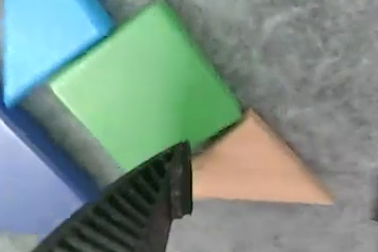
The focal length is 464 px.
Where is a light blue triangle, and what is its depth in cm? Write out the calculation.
Position in the image: (38, 2)
Endpoints: (4, 2), (100, 2)
Size in the image = 100 - 4 = 96 px
Physical size ~ 2.2 cm
Depth = focal length * physical size / size in the image = 464 * 2.2 / 96 = 10.6 cm
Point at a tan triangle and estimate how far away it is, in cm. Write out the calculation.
Position in the image: (250, 171)
Endpoints: (262, 200), (265, 121)
Size in the image = sqrt((265 - 262)**2 + (200 - 121)**2) = 79 px
Physical size ~ 2.3 cm
Depth = focal length * physical size / size in the image = 464 * 2.3 / 79 = 13.5 cm
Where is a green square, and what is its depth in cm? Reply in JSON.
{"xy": [148, 86], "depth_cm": 11.8}
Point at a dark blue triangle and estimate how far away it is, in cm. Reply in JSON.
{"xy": [8, 168], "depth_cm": 12.7}
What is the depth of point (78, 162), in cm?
13.6
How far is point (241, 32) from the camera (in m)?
0.121
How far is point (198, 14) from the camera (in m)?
0.119
